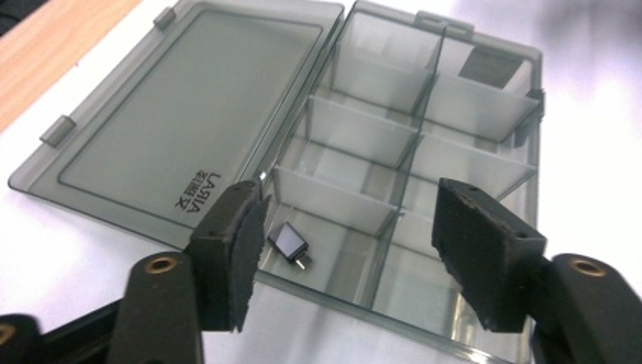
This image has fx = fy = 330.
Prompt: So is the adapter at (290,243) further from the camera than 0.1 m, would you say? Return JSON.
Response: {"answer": true}

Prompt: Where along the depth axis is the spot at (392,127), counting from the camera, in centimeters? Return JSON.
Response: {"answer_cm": 18.1}

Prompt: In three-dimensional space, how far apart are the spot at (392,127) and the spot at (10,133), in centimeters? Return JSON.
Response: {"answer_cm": 24.0}

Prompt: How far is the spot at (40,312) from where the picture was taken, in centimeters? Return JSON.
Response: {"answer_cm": 16.3}

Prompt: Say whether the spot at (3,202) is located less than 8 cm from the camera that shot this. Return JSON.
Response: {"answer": false}

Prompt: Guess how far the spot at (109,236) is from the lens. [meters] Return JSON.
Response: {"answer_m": 0.183}

